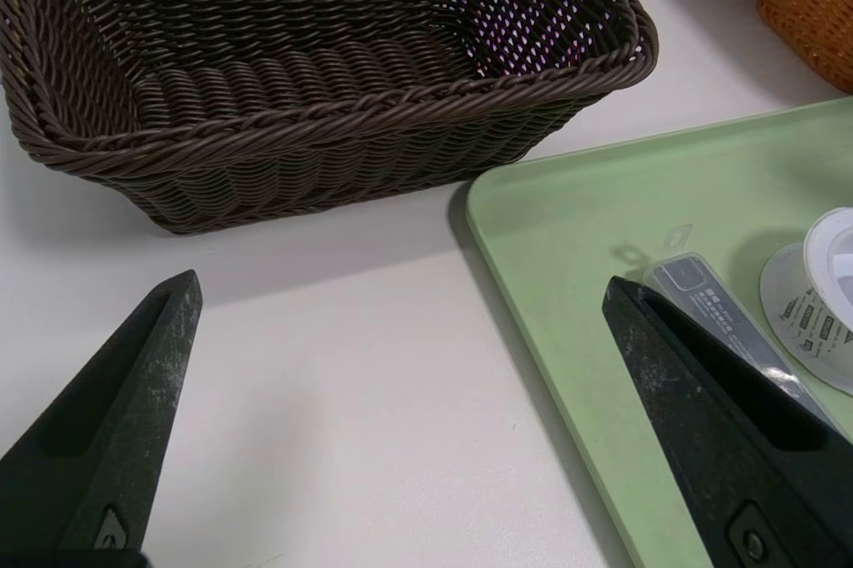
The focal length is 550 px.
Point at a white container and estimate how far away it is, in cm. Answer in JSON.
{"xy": [829, 277], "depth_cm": 27.4}
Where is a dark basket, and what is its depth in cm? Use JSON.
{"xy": [315, 116], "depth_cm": 22.8}
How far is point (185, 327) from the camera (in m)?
0.114
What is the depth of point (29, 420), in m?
0.257
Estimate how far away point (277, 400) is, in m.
0.267
